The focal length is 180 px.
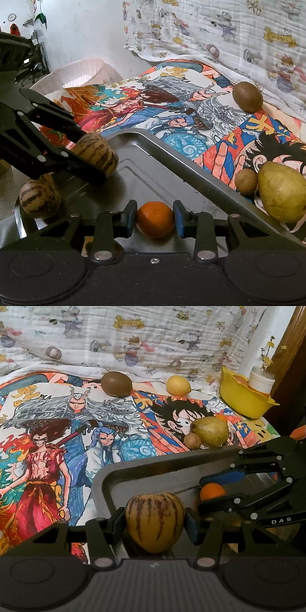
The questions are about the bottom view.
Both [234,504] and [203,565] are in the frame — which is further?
[234,504]

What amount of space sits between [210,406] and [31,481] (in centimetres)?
43.8

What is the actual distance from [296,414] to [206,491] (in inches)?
29.11

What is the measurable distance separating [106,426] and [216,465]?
0.189 m

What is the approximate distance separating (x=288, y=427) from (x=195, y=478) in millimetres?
718

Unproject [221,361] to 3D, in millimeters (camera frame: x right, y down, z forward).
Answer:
(225, -329, 485)

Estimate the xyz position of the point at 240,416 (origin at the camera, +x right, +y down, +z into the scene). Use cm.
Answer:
(28.0, -14.1, 49.6)

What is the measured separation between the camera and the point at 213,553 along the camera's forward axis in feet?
0.206

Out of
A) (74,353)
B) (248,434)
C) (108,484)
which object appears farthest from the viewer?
(248,434)

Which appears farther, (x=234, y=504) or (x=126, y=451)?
(x=126, y=451)

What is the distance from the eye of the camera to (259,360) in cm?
48.1

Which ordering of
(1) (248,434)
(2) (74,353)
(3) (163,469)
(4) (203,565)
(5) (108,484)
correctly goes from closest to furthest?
1. (4) (203,565)
2. (5) (108,484)
3. (3) (163,469)
4. (2) (74,353)
5. (1) (248,434)

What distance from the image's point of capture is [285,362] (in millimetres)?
415

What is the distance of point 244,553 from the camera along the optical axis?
6.0cm

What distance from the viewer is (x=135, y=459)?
0.709 ft

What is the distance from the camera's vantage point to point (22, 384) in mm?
246

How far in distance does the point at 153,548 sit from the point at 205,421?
22.5 centimetres

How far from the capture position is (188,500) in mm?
212

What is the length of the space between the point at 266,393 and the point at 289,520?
46.1 cm

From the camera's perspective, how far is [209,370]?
1.614ft

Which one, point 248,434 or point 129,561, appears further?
point 248,434

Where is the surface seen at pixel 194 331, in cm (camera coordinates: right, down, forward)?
(10.7, -34.0, 36.0)

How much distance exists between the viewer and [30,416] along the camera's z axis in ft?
0.722
